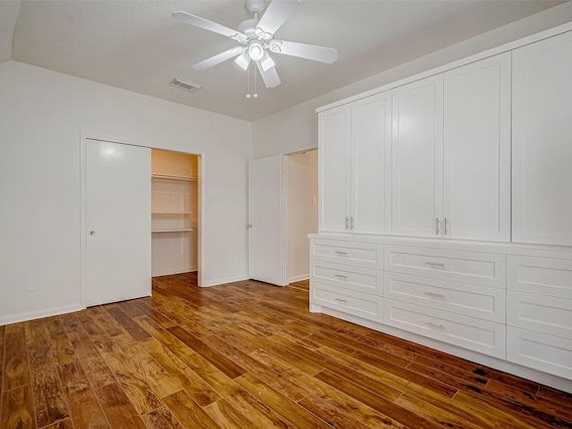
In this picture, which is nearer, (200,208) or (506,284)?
(506,284)

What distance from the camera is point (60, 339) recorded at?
2599 millimetres

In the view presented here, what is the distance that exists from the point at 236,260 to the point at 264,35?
3.61 m

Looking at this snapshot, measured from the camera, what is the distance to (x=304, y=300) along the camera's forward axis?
12.4 feet

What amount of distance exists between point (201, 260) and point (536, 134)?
418 centimetres

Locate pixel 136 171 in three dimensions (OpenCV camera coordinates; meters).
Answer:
(-2.05, -0.58, 3.91)

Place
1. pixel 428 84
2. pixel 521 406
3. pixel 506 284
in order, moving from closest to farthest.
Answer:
pixel 521 406, pixel 506 284, pixel 428 84

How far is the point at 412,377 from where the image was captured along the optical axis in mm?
2030

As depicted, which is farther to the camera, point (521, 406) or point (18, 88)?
point (18, 88)

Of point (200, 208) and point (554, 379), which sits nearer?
point (554, 379)

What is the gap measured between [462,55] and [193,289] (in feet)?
14.4

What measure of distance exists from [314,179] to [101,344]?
3779mm

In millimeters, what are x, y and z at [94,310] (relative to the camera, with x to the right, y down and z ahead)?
(-2290, 1147, 3401)

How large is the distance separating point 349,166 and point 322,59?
44.3 inches

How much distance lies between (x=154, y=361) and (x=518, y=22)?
4.07 meters

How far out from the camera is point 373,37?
2.68 meters

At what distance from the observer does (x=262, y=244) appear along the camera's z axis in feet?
15.9

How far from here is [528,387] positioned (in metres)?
1.93

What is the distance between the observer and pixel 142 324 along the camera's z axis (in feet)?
9.76

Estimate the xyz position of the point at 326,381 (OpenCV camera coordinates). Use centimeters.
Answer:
(28, 114, 198)

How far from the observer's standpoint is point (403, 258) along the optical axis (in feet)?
8.54

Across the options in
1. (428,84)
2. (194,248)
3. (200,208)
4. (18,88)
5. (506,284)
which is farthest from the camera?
(194,248)

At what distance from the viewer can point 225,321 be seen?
10.0ft
